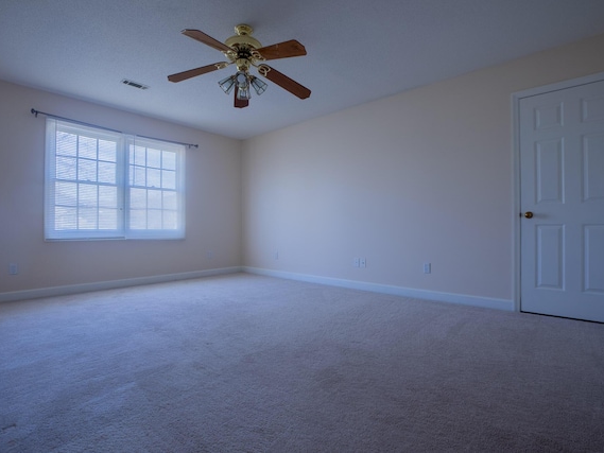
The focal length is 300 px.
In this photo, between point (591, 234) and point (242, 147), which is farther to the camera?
point (242, 147)

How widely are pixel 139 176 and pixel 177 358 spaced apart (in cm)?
363

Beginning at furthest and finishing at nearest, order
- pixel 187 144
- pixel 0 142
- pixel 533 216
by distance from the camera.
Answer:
pixel 187 144 → pixel 0 142 → pixel 533 216

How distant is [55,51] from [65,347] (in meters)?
2.85

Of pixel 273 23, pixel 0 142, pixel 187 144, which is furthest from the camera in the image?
pixel 187 144

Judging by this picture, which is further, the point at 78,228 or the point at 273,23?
the point at 78,228

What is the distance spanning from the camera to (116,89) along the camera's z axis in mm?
3842

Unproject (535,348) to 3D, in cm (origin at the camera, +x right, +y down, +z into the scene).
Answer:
(172, 90, 218)

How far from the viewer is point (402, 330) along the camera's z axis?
261 centimetres

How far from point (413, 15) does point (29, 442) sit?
3.57 metres

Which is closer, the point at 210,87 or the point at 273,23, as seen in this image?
the point at 273,23

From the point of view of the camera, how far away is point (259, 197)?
19.2ft

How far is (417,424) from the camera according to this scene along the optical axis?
4.40 ft

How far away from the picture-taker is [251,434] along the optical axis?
129 cm

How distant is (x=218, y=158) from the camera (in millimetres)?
5788

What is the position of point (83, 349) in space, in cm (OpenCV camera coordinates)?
(-161, 91, 222)

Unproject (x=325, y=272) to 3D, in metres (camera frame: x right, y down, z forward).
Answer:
(0.38, 0.73, 4.78)

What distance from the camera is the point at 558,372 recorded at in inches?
71.3

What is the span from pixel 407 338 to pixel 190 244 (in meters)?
4.16

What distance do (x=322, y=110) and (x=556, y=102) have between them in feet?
9.26

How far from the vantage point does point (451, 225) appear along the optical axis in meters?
3.54

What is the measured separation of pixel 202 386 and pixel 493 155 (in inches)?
139

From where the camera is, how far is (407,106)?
3892mm
